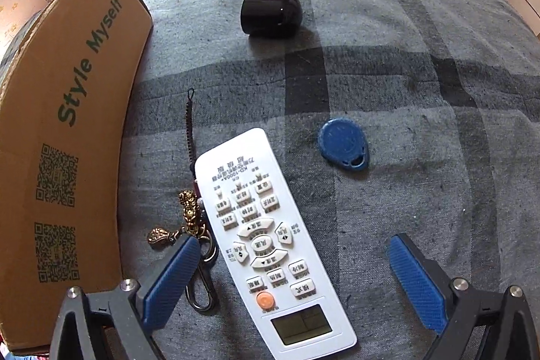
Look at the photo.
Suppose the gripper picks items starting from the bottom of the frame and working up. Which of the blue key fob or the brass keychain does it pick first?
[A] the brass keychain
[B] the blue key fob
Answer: A
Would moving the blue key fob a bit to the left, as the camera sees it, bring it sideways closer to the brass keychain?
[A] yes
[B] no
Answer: A
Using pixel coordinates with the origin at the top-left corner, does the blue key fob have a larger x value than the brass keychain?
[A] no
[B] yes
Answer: B
